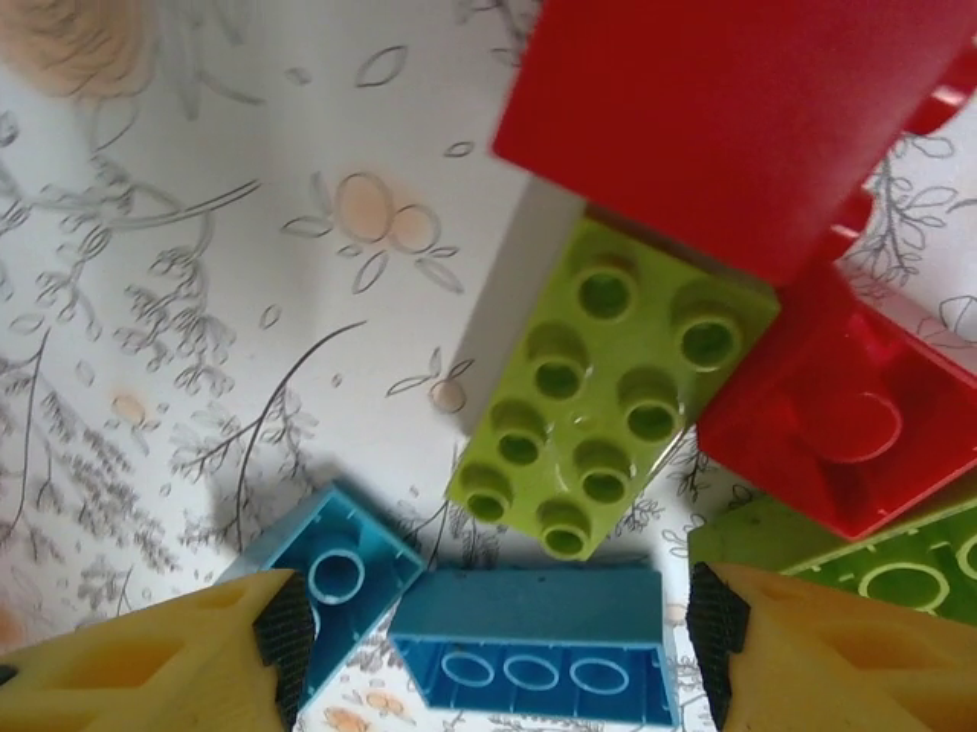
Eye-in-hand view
Q: If a person nudged the lime green brick at <632, 339> into line with the gripper, toward which side of the image would they nudge it?
A: left
B: right
A: A: left
Q: What direction should the gripper shift laterally to get farther from the blue brick at <561, 641>?
A: right
B: left
A: B: left
Q: Considering only the image's vertical axis, to reach the blue brick at <561, 641>, which way does the lime green brick at <632, 339> need to move?
A: up
B: down
A: B: down
